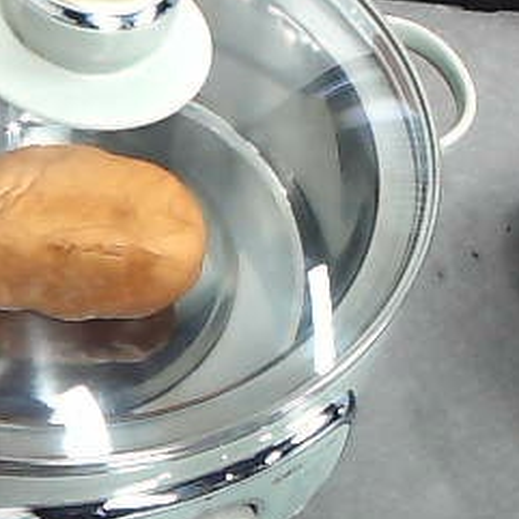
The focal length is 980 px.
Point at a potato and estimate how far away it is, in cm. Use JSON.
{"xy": [74, 233], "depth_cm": 32.8}
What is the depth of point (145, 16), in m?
0.266
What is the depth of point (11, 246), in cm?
32.5
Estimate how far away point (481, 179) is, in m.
0.535
